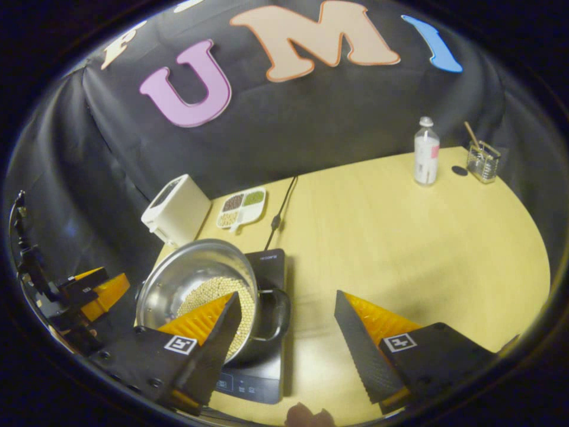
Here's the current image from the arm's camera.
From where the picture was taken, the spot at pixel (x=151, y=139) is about 0.466m away.
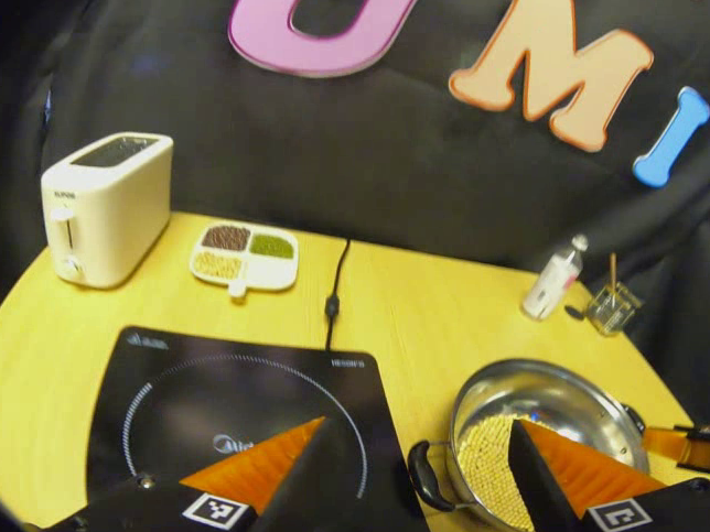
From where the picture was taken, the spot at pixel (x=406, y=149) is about 0.520m away.
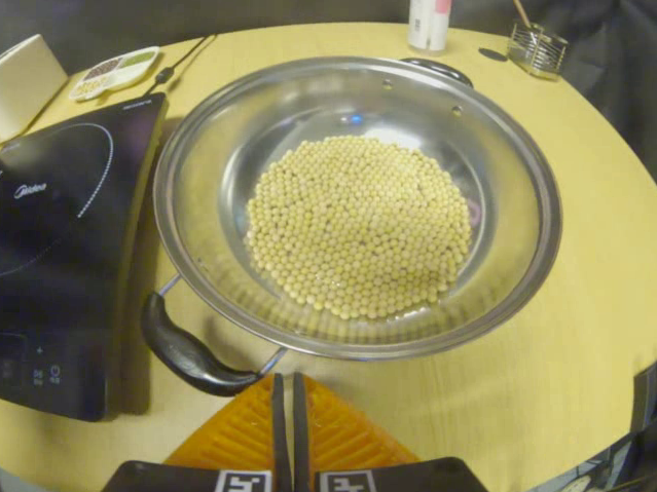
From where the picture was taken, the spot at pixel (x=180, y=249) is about 0.175m away.
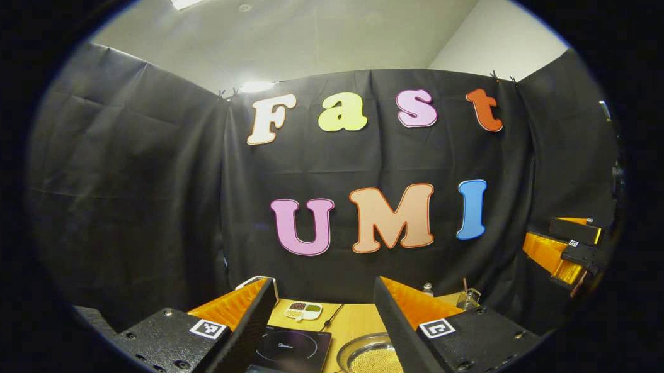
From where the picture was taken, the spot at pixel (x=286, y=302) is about 0.807m away.
